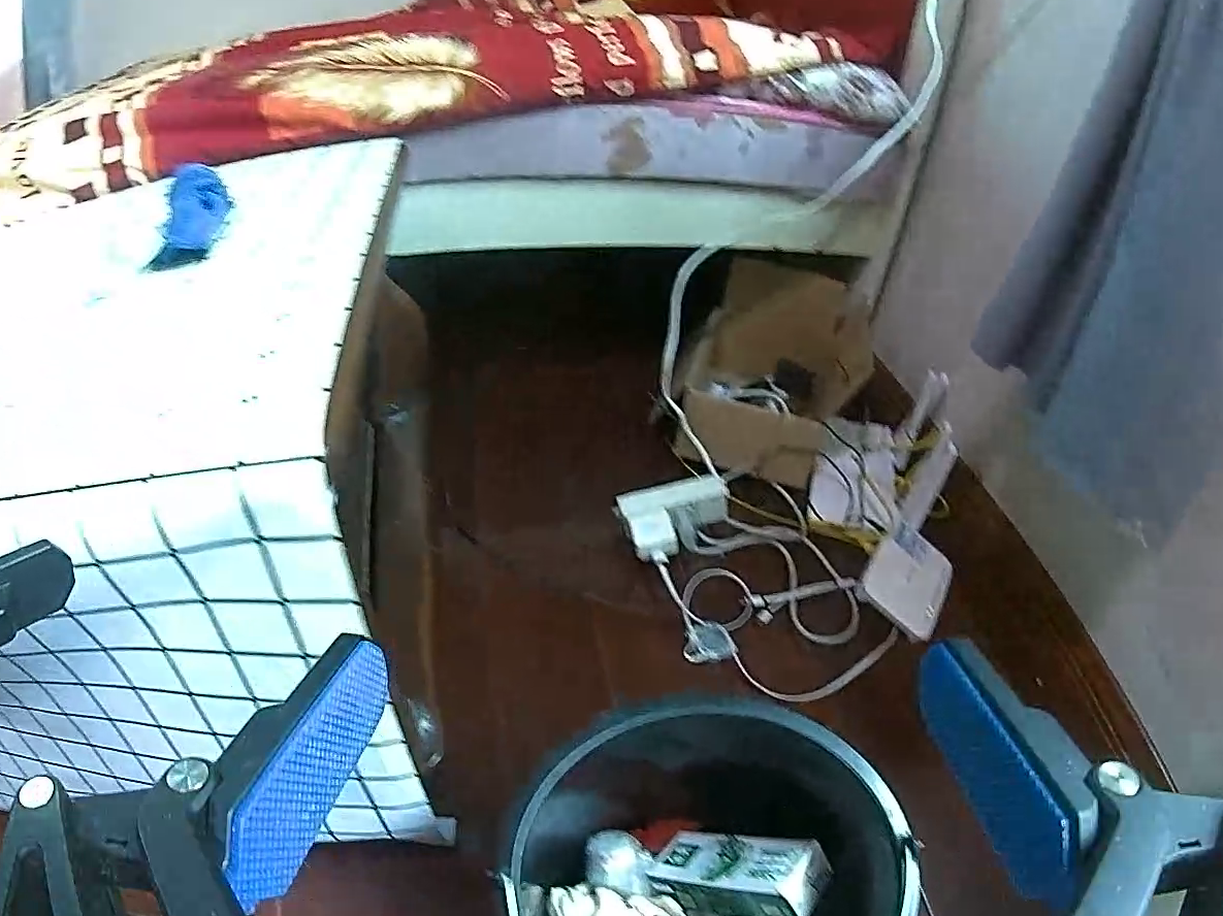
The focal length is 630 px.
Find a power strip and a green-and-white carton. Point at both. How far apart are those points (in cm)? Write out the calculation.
Power strip: at (672, 515), depth ≈ 76.4 cm
Green-and-white carton: at (744, 876), depth ≈ 35.8 cm
Offset in the image plane ≈ 21.8 cm
Depth offset = 76.4 − 35.8 = 40.6 cm
Total distance = √(offset in the image plane² + depth offset²) = √(21.8² + 40.6²) = 46.1 cm
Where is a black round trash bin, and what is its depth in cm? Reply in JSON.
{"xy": [894, 840], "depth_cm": 31.2}
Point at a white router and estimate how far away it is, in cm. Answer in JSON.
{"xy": [904, 577], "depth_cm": 73.3}
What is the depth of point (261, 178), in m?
0.488
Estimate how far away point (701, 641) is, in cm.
67.5
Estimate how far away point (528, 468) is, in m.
0.862
